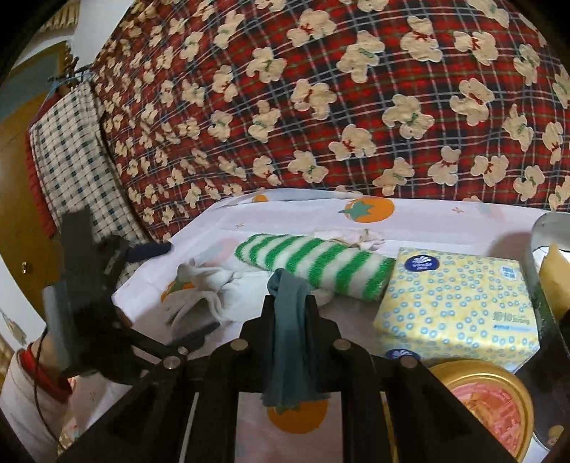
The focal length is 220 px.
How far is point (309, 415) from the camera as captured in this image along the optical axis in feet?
0.402

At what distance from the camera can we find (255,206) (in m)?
0.502

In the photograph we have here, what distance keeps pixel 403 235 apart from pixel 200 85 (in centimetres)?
47.0

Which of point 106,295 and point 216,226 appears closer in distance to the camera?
point 106,295

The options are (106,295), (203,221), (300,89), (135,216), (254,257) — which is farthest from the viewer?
(135,216)

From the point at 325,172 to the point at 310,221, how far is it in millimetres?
96

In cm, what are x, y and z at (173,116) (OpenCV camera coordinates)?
(-27.6, -29.2, 44.6)

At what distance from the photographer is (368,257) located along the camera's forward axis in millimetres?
211

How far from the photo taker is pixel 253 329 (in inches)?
3.50

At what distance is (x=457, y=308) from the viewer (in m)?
0.105

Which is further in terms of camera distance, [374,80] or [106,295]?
[374,80]

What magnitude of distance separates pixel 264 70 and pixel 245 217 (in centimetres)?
30.3

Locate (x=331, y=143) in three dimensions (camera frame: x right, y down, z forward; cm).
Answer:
(7.7, -14.8, 34.2)

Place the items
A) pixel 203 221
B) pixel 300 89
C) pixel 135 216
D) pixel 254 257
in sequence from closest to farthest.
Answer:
pixel 254 257, pixel 300 89, pixel 203 221, pixel 135 216

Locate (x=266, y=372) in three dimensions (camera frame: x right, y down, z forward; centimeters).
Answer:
(-0.7, 5.1, 6.7)

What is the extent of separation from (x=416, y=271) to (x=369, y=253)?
74 mm

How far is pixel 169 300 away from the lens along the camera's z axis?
0.288 meters

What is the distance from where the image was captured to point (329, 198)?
428 mm

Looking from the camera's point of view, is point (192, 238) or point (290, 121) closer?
point (290, 121)

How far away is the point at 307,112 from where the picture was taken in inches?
12.58

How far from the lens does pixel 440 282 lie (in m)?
0.129

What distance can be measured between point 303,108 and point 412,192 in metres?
0.233

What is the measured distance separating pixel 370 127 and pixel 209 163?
1.304 feet
